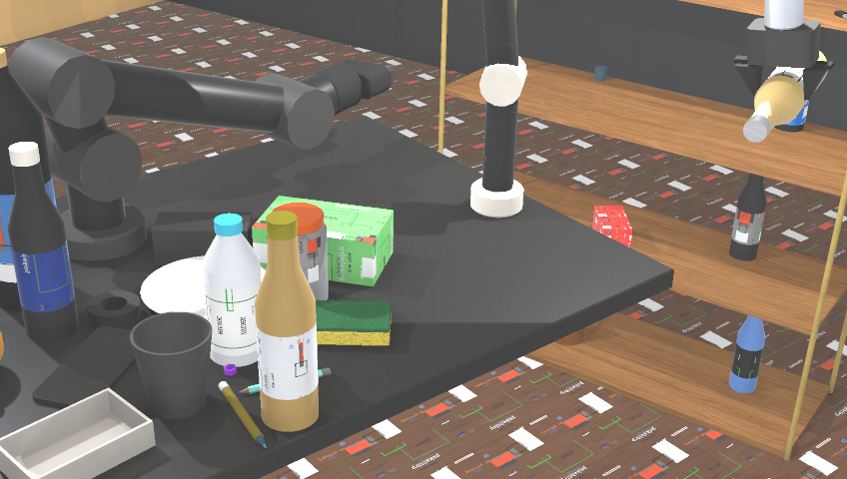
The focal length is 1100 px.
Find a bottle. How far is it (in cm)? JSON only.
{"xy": [286, 332], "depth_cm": 106.9}
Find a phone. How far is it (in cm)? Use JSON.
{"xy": [89, 368], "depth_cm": 120.3}
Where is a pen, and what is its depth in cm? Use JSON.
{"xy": [242, 413], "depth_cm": 113.5}
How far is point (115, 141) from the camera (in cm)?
138.4
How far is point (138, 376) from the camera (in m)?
1.206
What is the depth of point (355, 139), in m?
1.821
